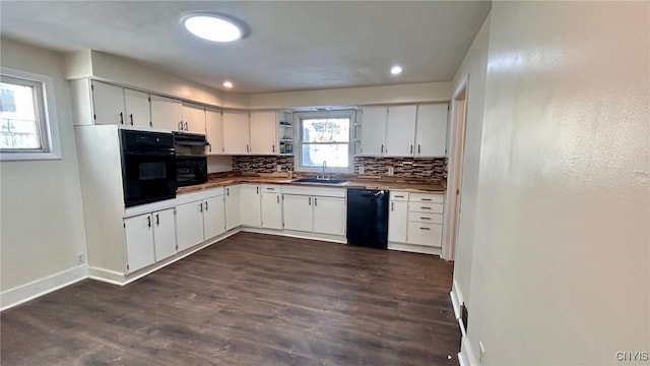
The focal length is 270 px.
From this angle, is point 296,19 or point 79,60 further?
point 79,60

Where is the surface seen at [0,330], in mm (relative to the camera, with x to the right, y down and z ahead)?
(-2552, 1162, 2139)

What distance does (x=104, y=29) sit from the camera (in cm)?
212

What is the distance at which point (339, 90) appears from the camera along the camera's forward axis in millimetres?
4082

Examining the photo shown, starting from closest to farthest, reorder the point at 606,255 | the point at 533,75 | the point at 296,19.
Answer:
the point at 606,255
the point at 533,75
the point at 296,19

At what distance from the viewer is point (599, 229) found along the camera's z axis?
24.6 inches

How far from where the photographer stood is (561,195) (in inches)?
30.9

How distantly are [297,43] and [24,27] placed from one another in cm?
211

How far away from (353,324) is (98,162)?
3014 mm

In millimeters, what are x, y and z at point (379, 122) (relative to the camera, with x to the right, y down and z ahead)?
(822, -914, 4113)

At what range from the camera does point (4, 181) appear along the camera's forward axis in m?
2.42

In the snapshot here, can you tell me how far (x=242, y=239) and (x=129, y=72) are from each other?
263cm

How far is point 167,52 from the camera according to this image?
2.60 m

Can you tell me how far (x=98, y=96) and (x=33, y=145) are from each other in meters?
0.75

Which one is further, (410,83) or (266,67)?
(410,83)

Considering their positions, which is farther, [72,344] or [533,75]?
[72,344]

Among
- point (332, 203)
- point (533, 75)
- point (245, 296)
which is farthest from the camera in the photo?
point (332, 203)

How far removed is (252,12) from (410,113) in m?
2.74

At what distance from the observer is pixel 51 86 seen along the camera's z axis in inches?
106

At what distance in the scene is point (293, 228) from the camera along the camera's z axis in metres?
4.39

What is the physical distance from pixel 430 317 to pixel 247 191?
131 inches

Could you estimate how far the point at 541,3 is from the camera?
3.05ft

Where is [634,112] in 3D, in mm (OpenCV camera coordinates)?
(605, -138, 532)
